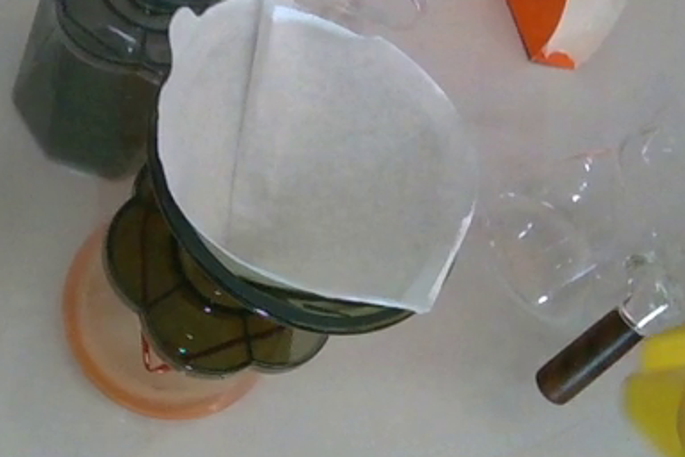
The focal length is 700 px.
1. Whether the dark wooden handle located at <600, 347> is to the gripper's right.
yes
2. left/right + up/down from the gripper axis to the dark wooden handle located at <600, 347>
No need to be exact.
5 inches right; 7 inches down
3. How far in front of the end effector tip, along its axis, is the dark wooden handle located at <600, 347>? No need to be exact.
approximately 8 inches
